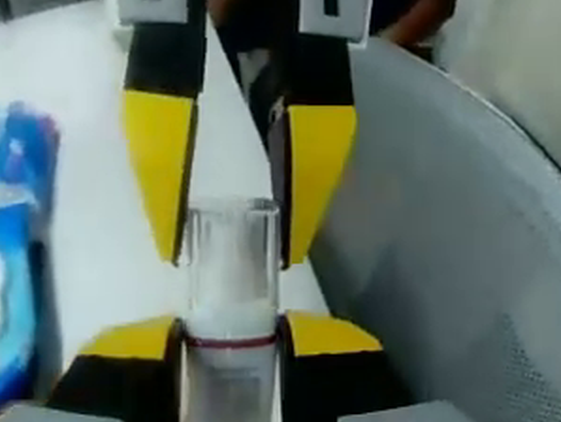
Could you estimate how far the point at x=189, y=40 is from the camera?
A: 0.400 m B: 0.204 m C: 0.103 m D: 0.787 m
C
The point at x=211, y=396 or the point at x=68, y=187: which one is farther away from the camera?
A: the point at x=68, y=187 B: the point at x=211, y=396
A
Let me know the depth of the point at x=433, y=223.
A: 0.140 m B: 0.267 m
B
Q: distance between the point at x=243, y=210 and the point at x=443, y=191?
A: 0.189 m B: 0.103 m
A
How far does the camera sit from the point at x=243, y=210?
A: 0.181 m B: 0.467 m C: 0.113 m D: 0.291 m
C
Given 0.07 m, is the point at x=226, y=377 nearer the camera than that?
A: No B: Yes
A
